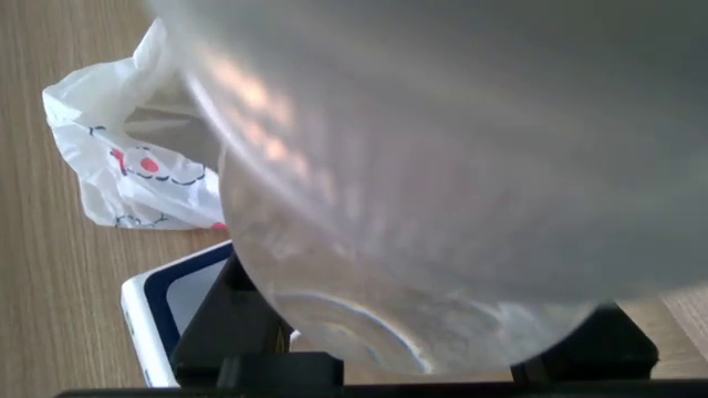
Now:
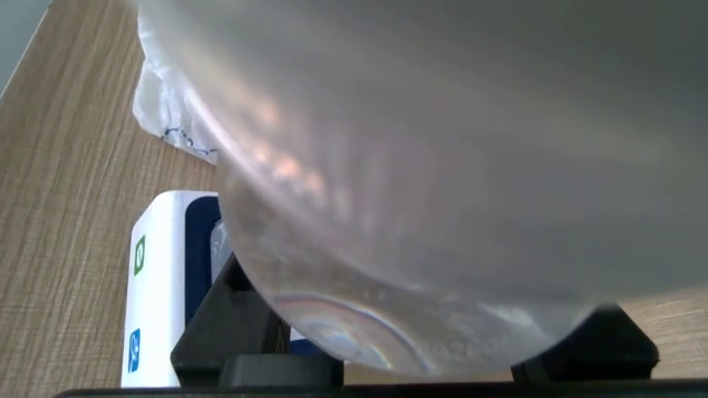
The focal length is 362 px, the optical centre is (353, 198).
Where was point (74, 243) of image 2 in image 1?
[86, 327]
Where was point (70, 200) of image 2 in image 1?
[70, 299]
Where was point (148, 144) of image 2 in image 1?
[108, 234]
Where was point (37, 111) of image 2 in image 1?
[17, 245]
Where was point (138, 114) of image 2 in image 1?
[91, 215]
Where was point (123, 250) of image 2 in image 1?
[121, 320]
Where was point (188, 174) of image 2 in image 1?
[147, 244]
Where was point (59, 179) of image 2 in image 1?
[55, 288]
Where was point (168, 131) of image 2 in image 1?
[118, 219]
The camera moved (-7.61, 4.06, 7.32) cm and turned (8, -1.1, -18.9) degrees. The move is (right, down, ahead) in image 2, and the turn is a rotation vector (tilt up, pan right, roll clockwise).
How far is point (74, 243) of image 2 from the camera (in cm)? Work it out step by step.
Match in image 1: (86, 327)
Lens distortion: small
Corrected for the turn = (86, 327) rotated by (-8, 1.1, 18.9) degrees = (49, 286)
Parallax in y = 286 - 243 = 43 px
Pixels from centre = 286 - 198 = 88 px
Depth = (focal length * move down - pixels from centre * move ahead) / parallax = (362 * 4.06 - 88 * 7.32) / 43 = (1469.72 - 644.16) / 43 = 825.56 / 43 = 19.2 cm
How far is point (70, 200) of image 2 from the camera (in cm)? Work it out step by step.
Match in image 1: (70, 299)
Lens distortion: small
Corrected for the turn = (70, 299) rotated by (-8, 1.1, 18.9) degrees = (47, 253)
Parallax in y = 253 - 200 = 53 px
Pixels from centre = 253 - 198 = 55 px
Depth = (focal length * move down - pixels from centre * move ahead) / parallax = (362 * 4.06 - 55 * 7.32) / 53 = (1469.72 - 402.6) / 53 = 1067.12 / 53 = 20.1 cm
